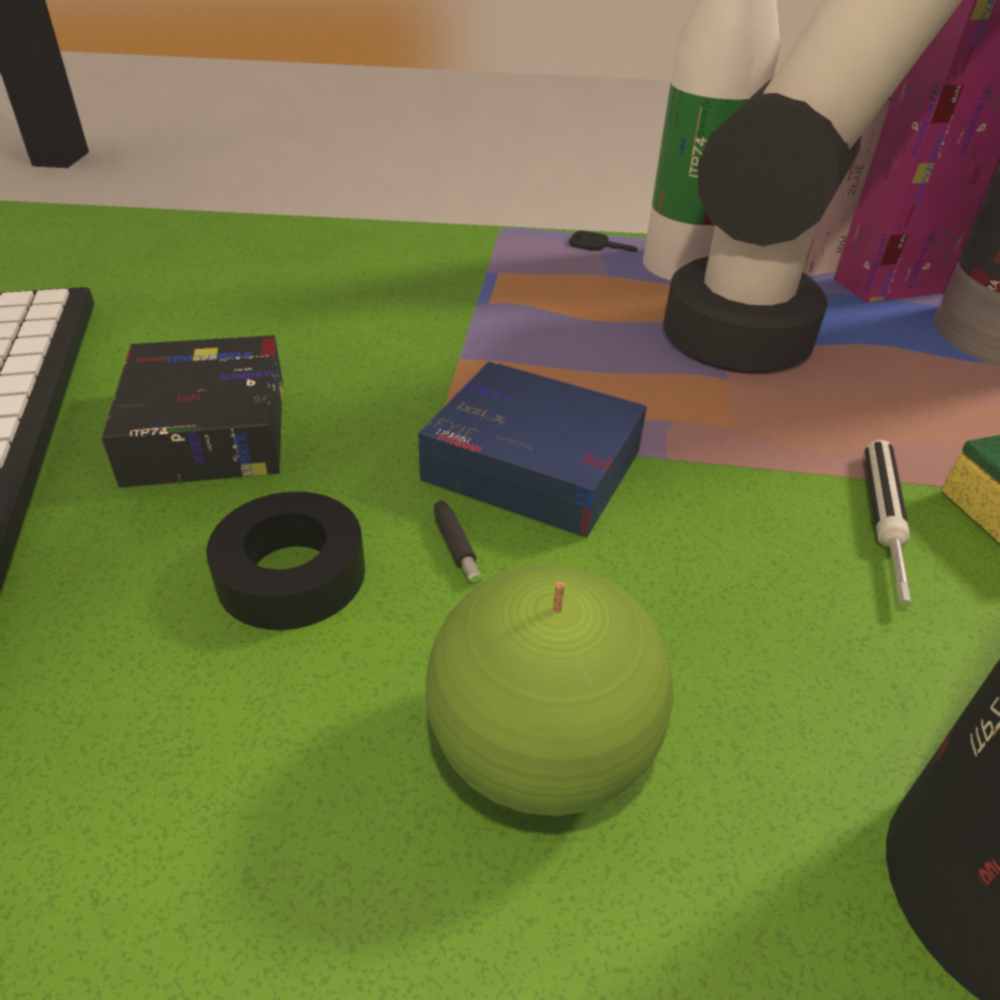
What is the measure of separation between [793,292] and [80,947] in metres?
0.435

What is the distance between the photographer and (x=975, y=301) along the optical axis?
471 mm

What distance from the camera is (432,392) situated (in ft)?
1.427

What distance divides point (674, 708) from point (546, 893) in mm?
81

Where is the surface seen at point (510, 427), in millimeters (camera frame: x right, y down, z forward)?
(5, -33, 363)

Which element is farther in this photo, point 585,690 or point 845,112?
point 845,112

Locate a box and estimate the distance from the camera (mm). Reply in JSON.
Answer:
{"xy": [532, 446], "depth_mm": 353}

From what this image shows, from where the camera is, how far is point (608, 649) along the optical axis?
0.725 ft

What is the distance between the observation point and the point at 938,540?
0.358 metres

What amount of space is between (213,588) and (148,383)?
11.9 centimetres

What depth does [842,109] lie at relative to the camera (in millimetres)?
376

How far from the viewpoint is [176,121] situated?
363.5 centimetres

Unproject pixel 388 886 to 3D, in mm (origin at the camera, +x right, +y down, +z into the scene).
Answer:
(-33, 113, 236)

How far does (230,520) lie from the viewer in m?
0.325

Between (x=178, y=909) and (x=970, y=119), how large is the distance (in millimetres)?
546

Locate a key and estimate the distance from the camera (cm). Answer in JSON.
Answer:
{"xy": [596, 242], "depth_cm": 58.4}

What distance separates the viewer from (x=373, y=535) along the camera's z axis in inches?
13.74

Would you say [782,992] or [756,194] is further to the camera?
[756,194]

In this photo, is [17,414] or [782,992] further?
[17,414]
